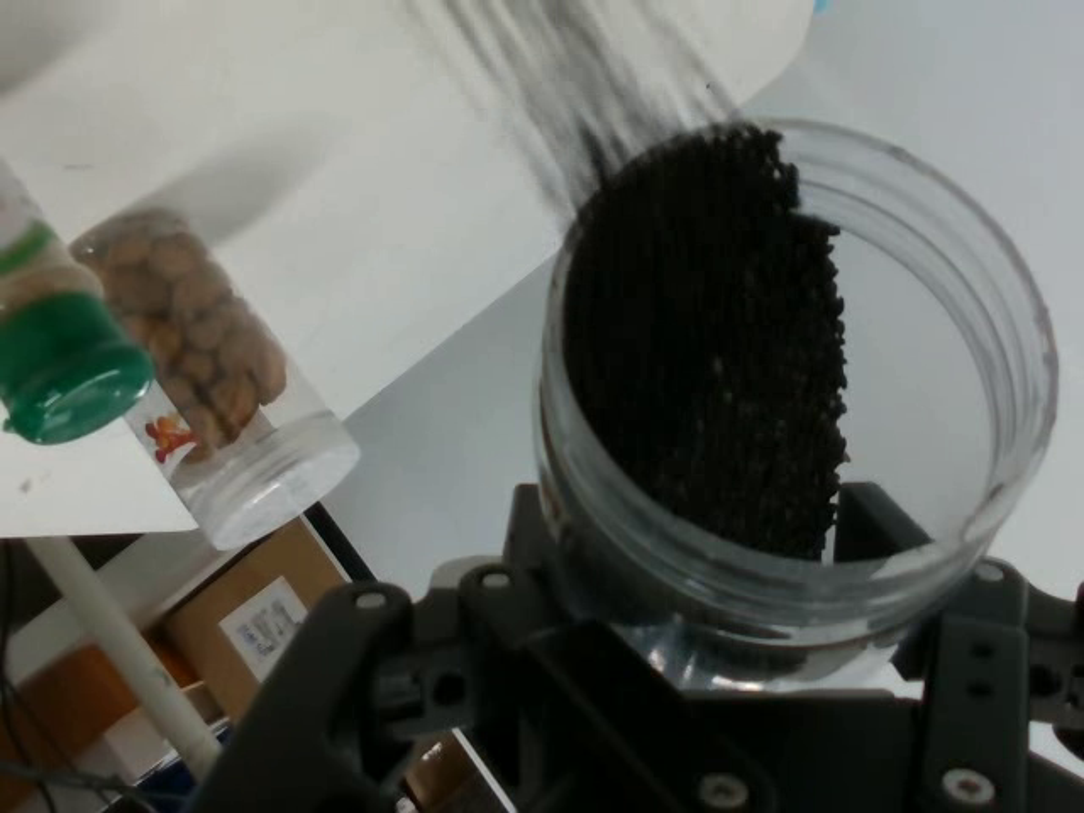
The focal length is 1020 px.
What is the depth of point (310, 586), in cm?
128.8
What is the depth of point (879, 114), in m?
1.003
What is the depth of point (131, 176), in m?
0.370
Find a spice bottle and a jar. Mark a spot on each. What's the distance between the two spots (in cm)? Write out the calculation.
Spice bottle: at (73, 371), depth ≈ 24.9 cm
Jar: at (246, 441), depth ≈ 36.8 cm
Offset across the image ≈ 2.2 cm
Depth offset = 36.8 − 24.9 = 11.9 cm
Straight-line distance = √(offset across the image² + depth offset²) = √(2.2² + 11.9²) = 12.1 cm
